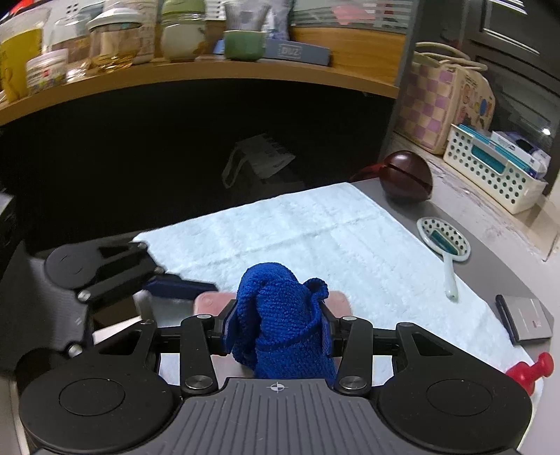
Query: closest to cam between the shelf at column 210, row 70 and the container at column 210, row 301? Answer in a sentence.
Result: The closer one is the container.
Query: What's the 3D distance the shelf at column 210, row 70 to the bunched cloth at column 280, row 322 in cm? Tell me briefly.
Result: Somewhere around 34.0 centimetres.
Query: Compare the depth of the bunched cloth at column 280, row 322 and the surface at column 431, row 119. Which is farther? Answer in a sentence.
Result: My answer is the surface at column 431, row 119.
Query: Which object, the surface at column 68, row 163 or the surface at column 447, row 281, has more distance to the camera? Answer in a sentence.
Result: The surface at column 68, row 163 is further.
